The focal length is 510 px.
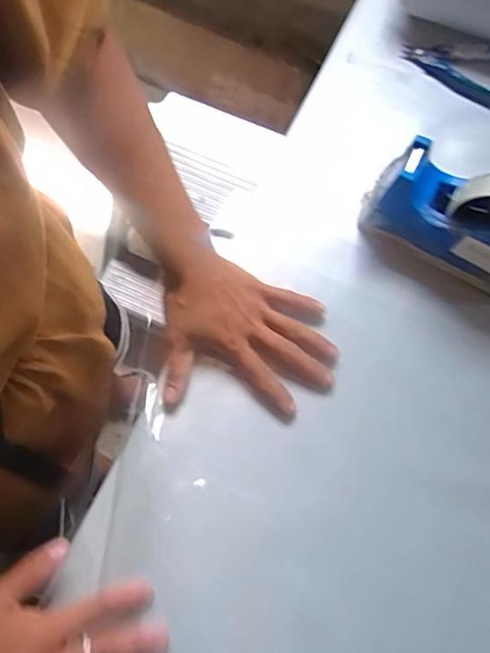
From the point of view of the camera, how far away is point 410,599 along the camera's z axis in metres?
0.404

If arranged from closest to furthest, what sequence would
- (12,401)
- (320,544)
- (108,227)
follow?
(12,401), (320,544), (108,227)

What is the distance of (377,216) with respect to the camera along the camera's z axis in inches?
18.16

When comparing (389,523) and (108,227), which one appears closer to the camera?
(389,523)

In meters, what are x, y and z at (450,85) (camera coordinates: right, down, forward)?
(0.213, -0.250, 0.529)

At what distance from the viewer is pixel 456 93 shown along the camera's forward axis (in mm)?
531

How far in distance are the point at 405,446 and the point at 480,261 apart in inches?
6.72

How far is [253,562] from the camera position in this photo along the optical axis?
41.0cm

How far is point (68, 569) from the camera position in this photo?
39.1 cm

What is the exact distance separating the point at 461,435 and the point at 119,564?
0.984 ft

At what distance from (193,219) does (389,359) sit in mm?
208

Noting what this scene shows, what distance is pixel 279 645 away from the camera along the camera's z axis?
0.396 m

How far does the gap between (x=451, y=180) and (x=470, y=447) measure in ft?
0.742

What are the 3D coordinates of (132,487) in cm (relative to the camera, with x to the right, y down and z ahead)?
(-9.2, 13.1, 41.2)

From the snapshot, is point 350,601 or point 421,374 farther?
point 421,374

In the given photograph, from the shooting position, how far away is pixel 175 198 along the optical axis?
0.396 metres

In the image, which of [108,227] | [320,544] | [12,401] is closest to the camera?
[12,401]

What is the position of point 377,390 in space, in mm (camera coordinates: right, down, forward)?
(114, 55, 445)

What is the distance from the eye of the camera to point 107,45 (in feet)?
1.089

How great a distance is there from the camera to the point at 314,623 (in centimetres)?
40.2

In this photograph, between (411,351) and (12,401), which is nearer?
(12,401)

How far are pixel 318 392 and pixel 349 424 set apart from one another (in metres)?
0.038

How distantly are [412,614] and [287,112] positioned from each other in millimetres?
1218
